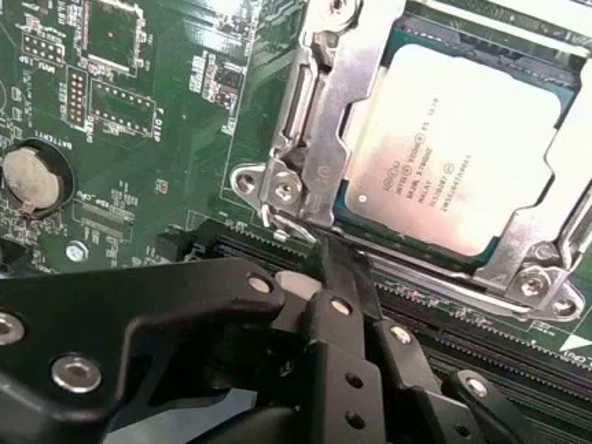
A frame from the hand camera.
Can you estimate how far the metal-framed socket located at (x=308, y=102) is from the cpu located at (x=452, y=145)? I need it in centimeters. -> Close to 3.7 centimetres.
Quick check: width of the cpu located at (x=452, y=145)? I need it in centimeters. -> 4.5 centimetres
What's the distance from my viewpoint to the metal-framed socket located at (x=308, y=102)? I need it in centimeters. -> It's roughly 13.4 centimetres from the lens.
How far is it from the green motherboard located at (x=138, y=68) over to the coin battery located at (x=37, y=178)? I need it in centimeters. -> Roughly 5.0 centimetres.
